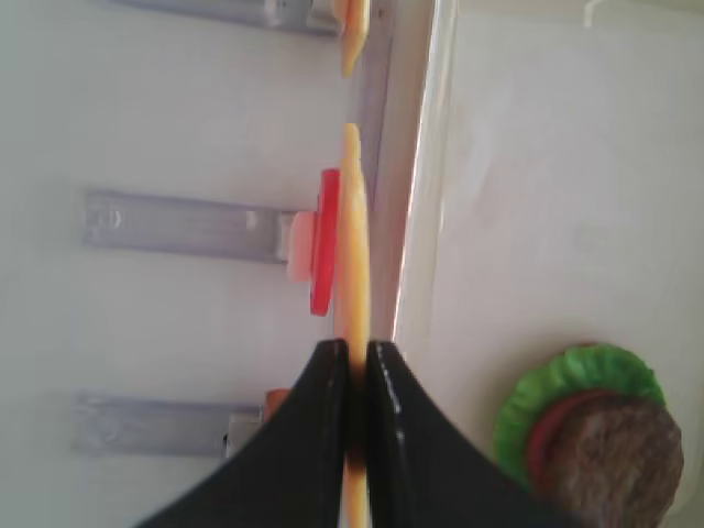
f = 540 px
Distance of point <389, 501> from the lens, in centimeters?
6.9 centimeters.
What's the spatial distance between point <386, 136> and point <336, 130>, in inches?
My estimate is 1.2 inches.
